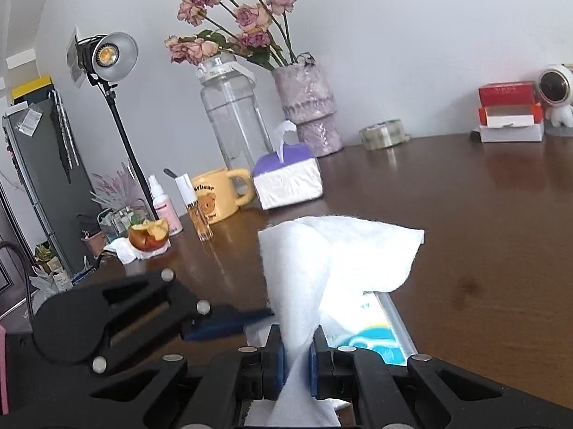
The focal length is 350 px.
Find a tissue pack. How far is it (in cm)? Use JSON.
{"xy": [286, 181], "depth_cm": 49.8}
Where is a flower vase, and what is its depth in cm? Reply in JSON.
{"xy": [308, 102], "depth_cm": 73.7}
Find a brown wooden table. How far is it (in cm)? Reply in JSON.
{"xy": [533, 246], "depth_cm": 23.7}
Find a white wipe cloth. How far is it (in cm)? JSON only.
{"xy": [334, 260], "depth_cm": 14.1}
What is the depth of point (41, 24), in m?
1.689
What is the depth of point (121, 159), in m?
1.753
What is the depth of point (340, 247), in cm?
14.4
